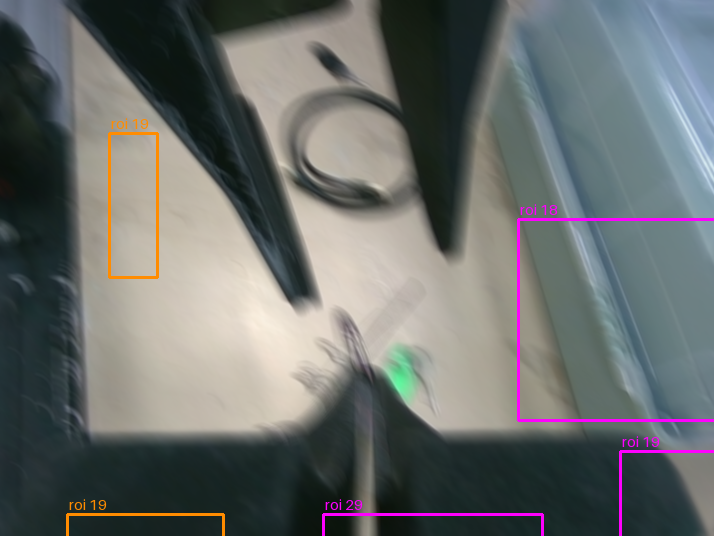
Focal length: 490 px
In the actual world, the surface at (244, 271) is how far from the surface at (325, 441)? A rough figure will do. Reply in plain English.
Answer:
The straight-line distance between the surface at (244, 271) and the surface at (325, 441) is 0.38 m.
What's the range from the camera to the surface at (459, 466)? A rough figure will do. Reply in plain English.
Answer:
The image puts the surface at (459, 466) at a depth of 0.03 m.
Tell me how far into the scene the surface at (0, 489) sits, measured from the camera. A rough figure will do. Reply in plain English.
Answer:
The camera is separated from the surface at (0, 489) by 0.34 m.
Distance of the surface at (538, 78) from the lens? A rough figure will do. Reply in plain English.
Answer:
Looking through the camera, the surface at (538, 78) is about 0.46 m away.
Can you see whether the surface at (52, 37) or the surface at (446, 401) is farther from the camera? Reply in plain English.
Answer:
Comparing how far the surface at (52, 37) and the surface at (446, 401) are from the camera, the farther is the surface at (52, 37).
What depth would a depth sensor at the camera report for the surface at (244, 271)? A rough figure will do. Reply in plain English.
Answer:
The estimated depth of the surface at (244, 271) from the camera is 0.45 m.
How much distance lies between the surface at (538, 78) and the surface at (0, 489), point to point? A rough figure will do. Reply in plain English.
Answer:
A straight line from the surface at (538, 78) to the surface at (0, 489) would be 0.55 m long.
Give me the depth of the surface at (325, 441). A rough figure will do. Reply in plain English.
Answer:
The camera sees the surface at (325, 441) at a depth of 0.08 m.
